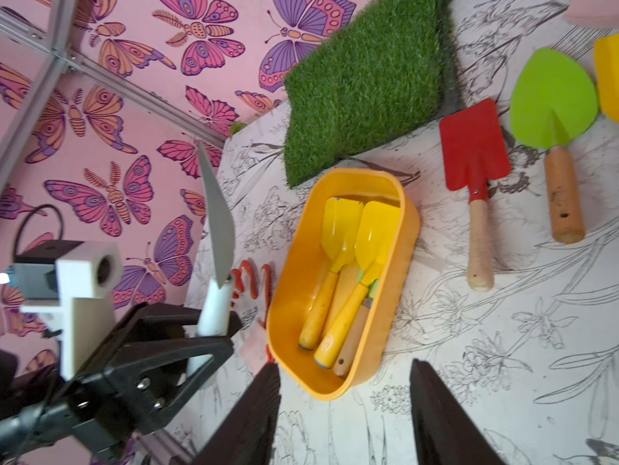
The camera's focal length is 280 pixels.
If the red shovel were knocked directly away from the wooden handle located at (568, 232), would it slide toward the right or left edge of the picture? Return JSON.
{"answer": "left"}
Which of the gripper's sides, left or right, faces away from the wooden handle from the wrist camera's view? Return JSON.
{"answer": "left"}
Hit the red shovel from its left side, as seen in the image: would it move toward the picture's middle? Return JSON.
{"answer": "no"}
